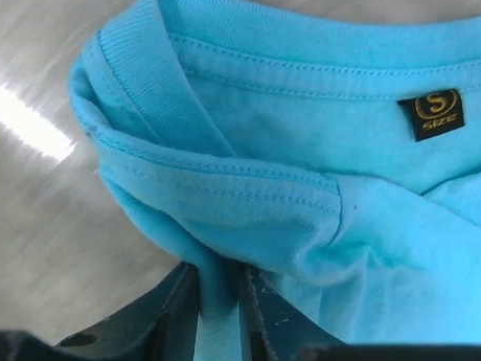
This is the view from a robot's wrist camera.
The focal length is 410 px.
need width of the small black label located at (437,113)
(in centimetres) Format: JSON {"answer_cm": 1.6}
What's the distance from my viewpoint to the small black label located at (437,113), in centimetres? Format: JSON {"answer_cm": 12.9}
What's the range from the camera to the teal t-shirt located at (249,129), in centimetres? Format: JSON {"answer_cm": 12.7}
